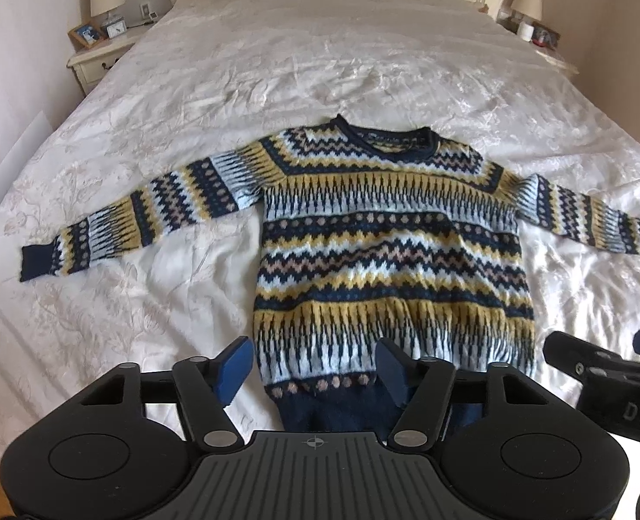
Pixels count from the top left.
closer: pixel (155, 97) or pixel (245, 156) = Pixel (245, 156)
depth at pixel (150, 215) = 0.411 metres
depth reading for pixel (255, 150) = 0.488 metres
pixel (230, 454) distance from lens = 0.054 metres
pixel (281, 95) depth value = 0.605 metres
pixel (357, 63) distance to camera = 0.714 metres
